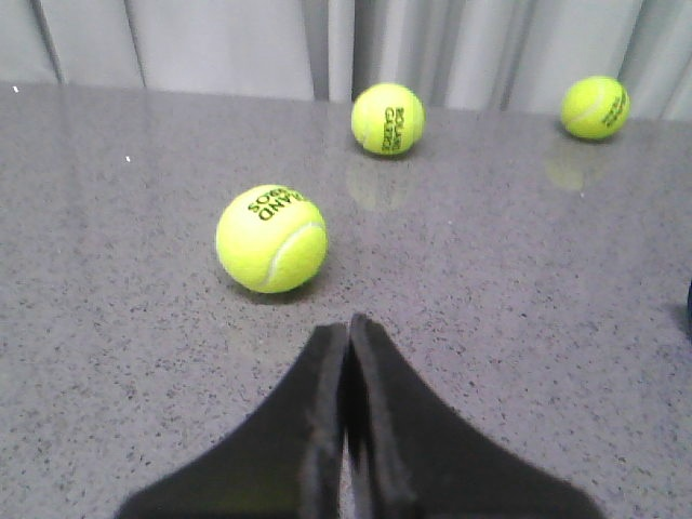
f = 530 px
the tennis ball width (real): 0.069 m.
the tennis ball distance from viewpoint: 0.305 m.
